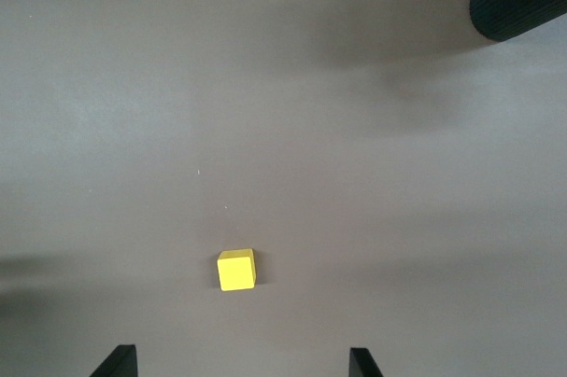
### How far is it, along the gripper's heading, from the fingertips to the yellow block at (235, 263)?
36.2 centimetres

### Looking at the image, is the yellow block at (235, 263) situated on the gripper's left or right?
left

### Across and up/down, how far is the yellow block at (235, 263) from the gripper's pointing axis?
left by 3.6 centimetres and down by 3.8 centimetres

